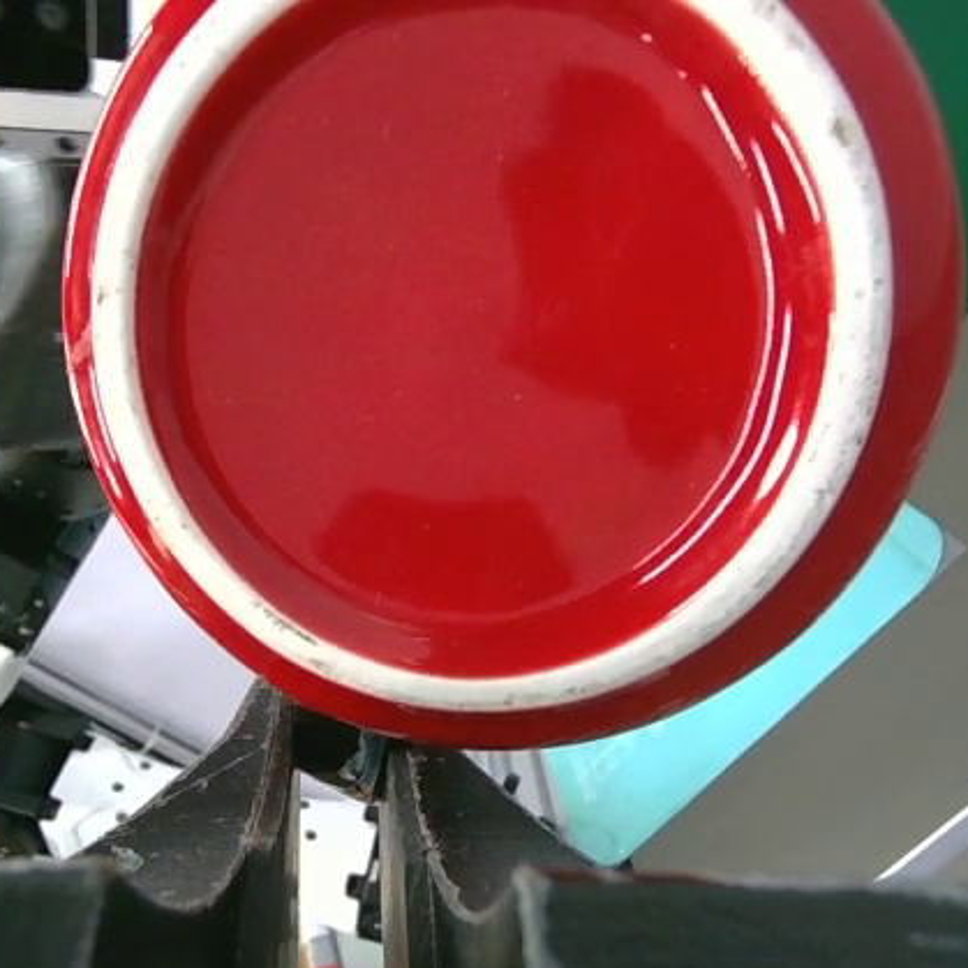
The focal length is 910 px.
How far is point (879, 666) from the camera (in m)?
0.49
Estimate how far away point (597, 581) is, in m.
0.09
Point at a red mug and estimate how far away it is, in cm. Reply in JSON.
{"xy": [509, 336], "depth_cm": 9.2}
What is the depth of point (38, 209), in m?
0.14
